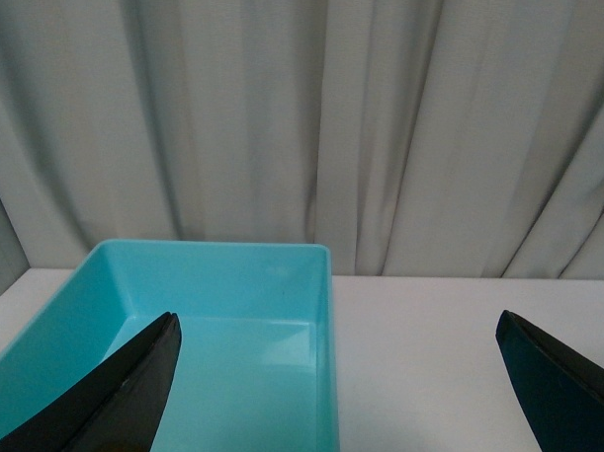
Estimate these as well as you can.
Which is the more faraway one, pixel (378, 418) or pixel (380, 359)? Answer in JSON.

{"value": "pixel (380, 359)"}

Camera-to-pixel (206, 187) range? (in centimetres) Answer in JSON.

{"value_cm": 44.2}

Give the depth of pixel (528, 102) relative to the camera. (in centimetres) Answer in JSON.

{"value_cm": 39.5}

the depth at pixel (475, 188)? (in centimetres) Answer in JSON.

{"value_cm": 44.7}

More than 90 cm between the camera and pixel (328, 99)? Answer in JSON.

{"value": false}

